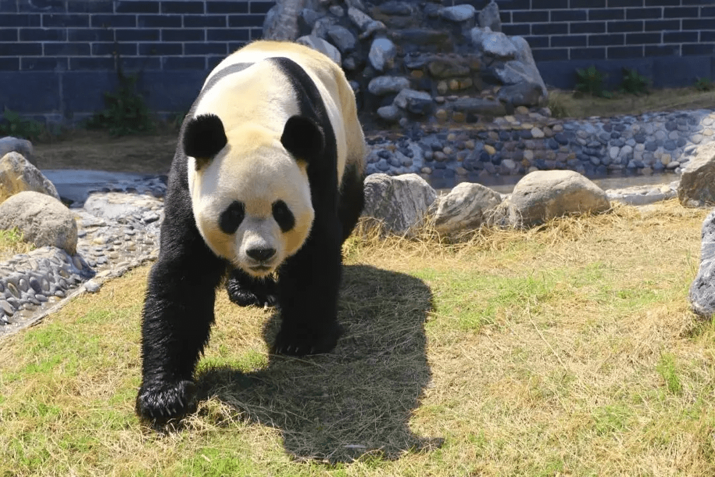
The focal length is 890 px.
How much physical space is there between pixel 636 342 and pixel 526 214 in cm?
285

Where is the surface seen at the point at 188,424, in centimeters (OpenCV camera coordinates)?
(-76, 83, 398)

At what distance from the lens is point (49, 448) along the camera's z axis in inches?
149

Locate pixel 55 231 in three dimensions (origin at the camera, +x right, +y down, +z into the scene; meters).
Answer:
(-2.24, -0.05, 6.57)

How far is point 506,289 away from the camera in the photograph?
17.5 ft

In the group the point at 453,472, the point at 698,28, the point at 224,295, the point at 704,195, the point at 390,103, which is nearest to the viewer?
the point at 453,472

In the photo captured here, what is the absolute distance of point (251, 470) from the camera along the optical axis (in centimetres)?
362

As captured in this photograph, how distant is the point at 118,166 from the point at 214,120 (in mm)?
7649

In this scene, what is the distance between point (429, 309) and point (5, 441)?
245 centimetres

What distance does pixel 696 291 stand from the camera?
165 inches

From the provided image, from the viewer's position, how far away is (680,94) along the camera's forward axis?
48.1ft

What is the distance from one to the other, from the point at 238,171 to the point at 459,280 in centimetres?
243

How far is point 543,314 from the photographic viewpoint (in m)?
4.90

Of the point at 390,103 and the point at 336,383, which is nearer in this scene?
the point at 336,383

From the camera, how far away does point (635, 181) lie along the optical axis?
10.3 meters

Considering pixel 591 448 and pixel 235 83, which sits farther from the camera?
pixel 235 83

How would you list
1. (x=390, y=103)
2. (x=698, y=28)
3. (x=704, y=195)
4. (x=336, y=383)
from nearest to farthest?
(x=336, y=383) → (x=704, y=195) → (x=390, y=103) → (x=698, y=28)

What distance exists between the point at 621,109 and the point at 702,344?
415 inches

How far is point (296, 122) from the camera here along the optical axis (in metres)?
3.84

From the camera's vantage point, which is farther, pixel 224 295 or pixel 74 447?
pixel 224 295

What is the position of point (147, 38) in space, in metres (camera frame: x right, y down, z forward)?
(-3.14, -2.99, 13.26)

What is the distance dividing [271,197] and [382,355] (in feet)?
4.53

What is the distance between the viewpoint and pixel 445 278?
19.1ft
